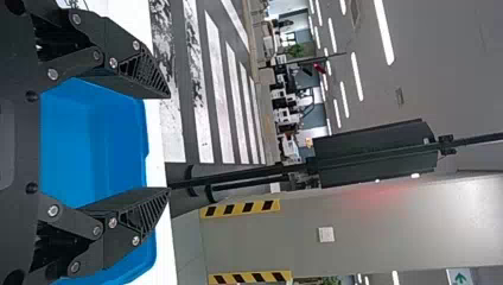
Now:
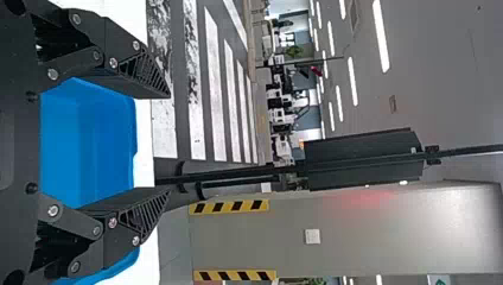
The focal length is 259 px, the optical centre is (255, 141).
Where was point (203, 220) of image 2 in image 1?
[215, 223]
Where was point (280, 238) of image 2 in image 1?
[293, 237]
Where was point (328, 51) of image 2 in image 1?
[329, 48]
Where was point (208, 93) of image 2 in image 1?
[212, 96]
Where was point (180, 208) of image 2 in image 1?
[191, 212]
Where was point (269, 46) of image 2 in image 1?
[271, 47]
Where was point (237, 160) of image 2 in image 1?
[245, 162]
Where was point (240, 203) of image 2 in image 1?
[251, 204]
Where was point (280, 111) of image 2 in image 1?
[285, 110]
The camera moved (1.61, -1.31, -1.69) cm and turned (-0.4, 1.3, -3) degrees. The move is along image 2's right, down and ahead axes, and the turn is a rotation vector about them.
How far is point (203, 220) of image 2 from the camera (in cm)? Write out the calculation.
In image 1: (215, 223)
Lens distortion: small
With the camera's turn undone = (215, 223) rotated by (0.4, -1.3, 3) degrees = (205, 219)
Parallax in x = 205 - 203 = 2 px, too small to triangulate
Estimated depth: about 247.4 cm
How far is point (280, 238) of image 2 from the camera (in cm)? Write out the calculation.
In image 1: (293, 237)
Lens distortion: small
With the camera's turn undone = (293, 237) rotated by (0.4, -1.3, 3) degrees = (282, 236)
Parallax in x = 282 - 280 = 2 px, too small to triangulate
Estimated depth: about 233.3 cm
